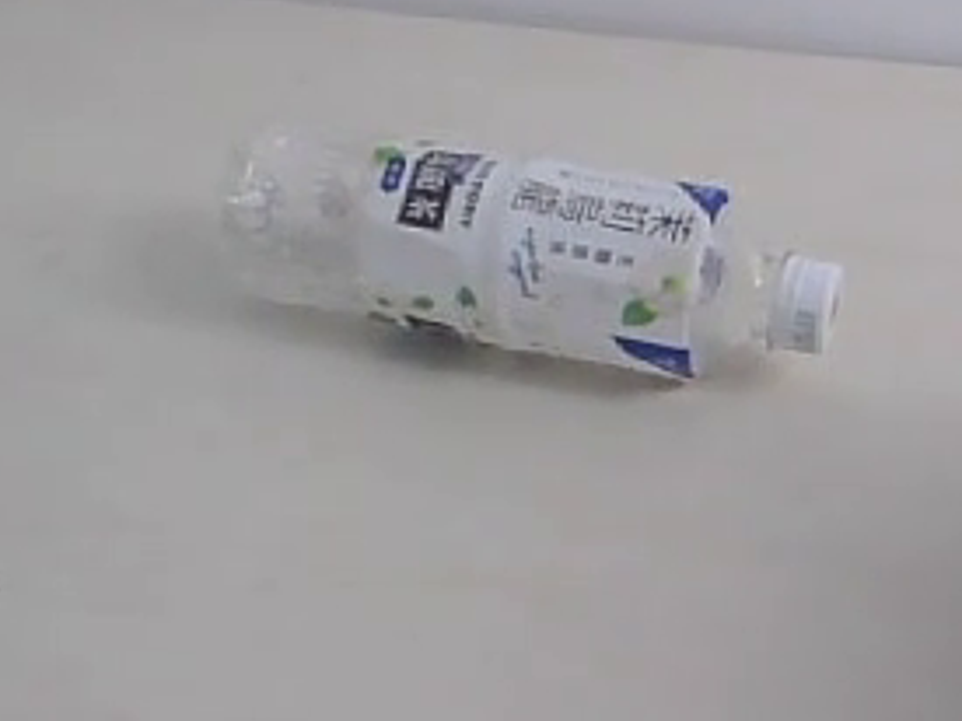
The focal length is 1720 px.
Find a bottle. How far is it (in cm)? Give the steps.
Position in the image: (529, 257)
Edges: (227, 212), (836, 301)
Apparent size = √((836 − 227)² + (301 − 212)²) = 615 px
True size ≈ 21.3 cm
Depth = focal length × true size / apparent size = 1720 × 21.3 / 615 = 59.6 cm
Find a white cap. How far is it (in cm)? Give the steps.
Position in the image: (809, 285)
Edges: (794, 352), (815, 260)
Apparent size = √((815 − 794)² + (352 − 260)²) = 94 px
True size ≈ 3.0 cm
Depth = focal length × true size / apparent size = 1720 × 3.0 / 94 = 54.9 cm
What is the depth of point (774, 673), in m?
0.49
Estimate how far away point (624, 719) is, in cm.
48.3
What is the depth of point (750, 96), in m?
0.72
